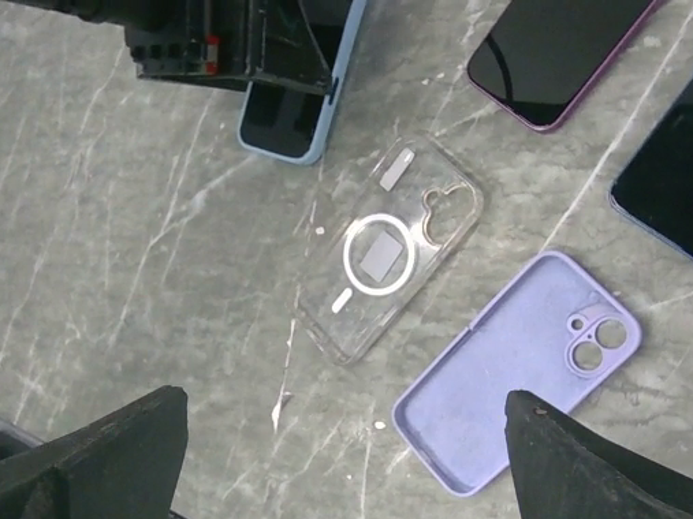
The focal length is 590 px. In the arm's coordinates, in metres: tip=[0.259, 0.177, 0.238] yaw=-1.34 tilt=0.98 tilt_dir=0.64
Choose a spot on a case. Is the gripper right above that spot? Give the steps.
Case: at (522, 347)
Where the gripper would land: (553, 357)
Offset right in the image ≈ -0.018 m
Offset up in the image ≈ 0.005 m
Image right, in the arm's axes = (cos(yaw), sin(yaw)) = (cos(-1.34), sin(-1.34)) = (0.229, -0.973)
Image up, in the arm's axes = (-sin(yaw), cos(yaw)) = (0.973, 0.229)
Move = offset right × image right + offset up × image up = -0.018 × (0.229, -0.973) + 0.005 × (0.973, 0.229) = (0.001, 0.019) m
New position = tip + move = (0.259, 0.177) + (0.001, 0.019) = (0.260, 0.196) m
Length of the move = √(0.001² + 0.019²) = 0.019 m
Lined up (within 0.02 m)? 0.019 < 0.02, so yes
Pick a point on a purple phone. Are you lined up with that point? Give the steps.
Purple phone: at (554, 41)
Where the gripper would land: (553, 357)
Offset right in the image ≈ 0.001 m
Offset up in the image ≈ 0.180 m
Image right, in the arm's axes = (cos(yaw), sin(yaw)) = (cos(-1.34), sin(-1.34)) = (0.229, -0.973)
Image up, in the arm's axes = (-sin(yaw), cos(yaw)) = (0.973, 0.229)
Move = offset right × image right + offset up × image up = 0.001 × (0.229, -0.973) + 0.180 × (0.973, 0.229) = (0.175, 0.040) m
New position = tip + move = (0.259, 0.177) + (0.175, 0.040) = (0.434, 0.217) m
Length of the move = √(0.175² + 0.040²) = 0.180 m
Lined up (within 0.02 m)? 0.180 ≥ 0.02, so no
